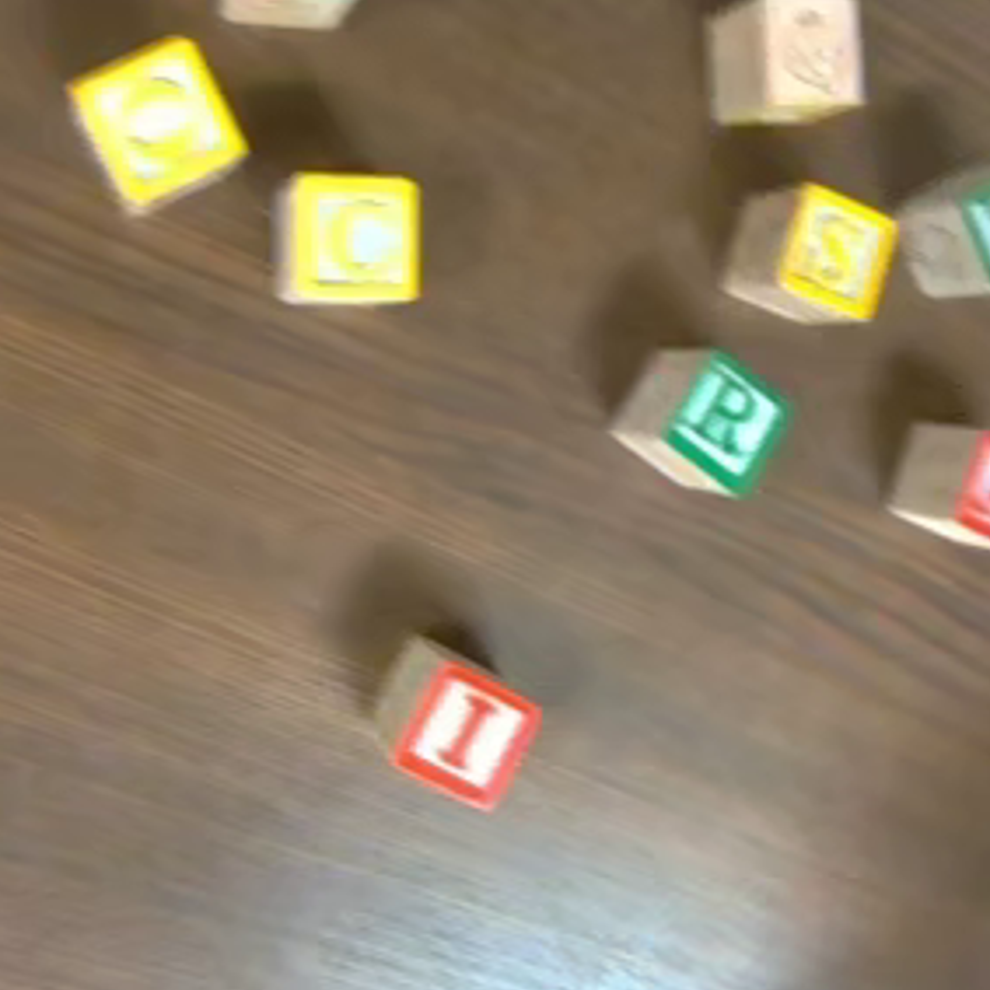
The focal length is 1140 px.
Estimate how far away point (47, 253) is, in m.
0.290
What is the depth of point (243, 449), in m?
0.305
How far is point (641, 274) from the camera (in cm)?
33.6
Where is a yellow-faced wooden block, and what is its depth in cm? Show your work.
Pixel: (145, 103)
Edges: (126, 58), (190, 187)
Span in the image = sqrt((190 - 126)**2 + (187 - 58)**2) = 144 px
Physical span ~ 3.3 cm
Depth = focal length * physical span / span in the image = 1140 * 3.3 / 144 = 26.1 cm
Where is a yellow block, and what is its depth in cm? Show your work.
Pixel: (837, 253)
Edges: (821, 305), (855, 202)
Span in the image = sqrt((855 - 821)**2 + (305 - 202)**2) = 108 px
Physical span ~ 3.1 cm
Depth = focal length * physical span / span in the image = 1140 * 3.1 / 108 = 32.7 cm
